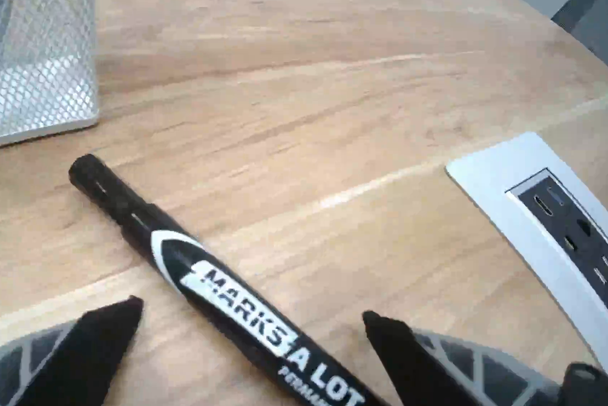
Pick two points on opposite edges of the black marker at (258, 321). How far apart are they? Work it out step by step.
Real size: about 1.5 cm
Opposite edges: (237, 347), (271, 307)
Apparent size = sqrt((271 - 237)^2 + (347 - 307)^2) = 52 px
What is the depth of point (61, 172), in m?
0.146
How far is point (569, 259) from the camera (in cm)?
16.8
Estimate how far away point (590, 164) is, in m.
0.235
